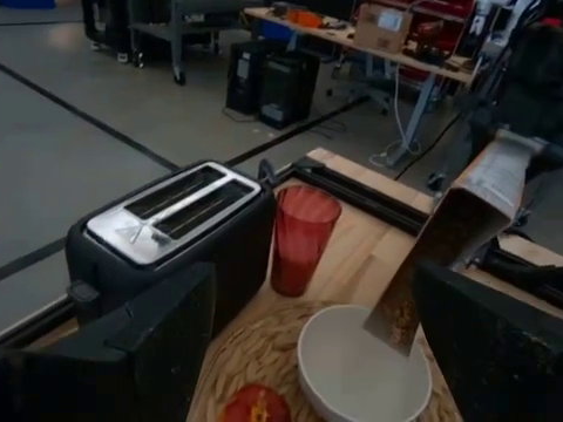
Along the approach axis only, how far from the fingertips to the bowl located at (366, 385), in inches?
around 10.3 inches
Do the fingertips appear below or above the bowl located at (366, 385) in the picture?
above
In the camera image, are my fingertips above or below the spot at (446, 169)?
below
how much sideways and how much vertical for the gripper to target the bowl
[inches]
right 3.4 inches, then down 11.6 inches
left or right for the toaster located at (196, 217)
left
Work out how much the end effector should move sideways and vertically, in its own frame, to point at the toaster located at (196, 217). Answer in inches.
left 4.4 inches, then down 3.6 inches
